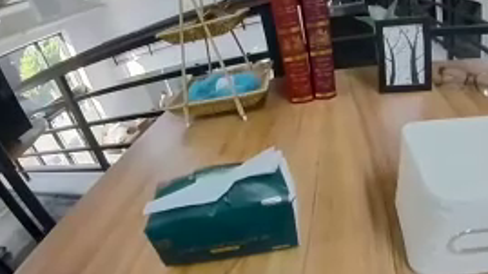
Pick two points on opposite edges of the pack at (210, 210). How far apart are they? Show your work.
Real span ≈ 15.9 cm
Endpoints: (146, 222), (294, 196)
Span in the image = √((294 - 146)² + (222 - 196)²) = 150 px
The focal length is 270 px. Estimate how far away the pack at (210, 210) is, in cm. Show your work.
Depth = focal length × real span / span in the image = 270 × 15.9 / 150 = 28.6 cm
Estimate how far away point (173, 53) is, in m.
5.707
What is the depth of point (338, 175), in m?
0.373
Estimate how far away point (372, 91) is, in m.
0.549
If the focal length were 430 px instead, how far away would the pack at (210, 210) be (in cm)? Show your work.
Depth = focal length × real span / span in the image = 430 × 15.9 / 150 = 45.6 cm
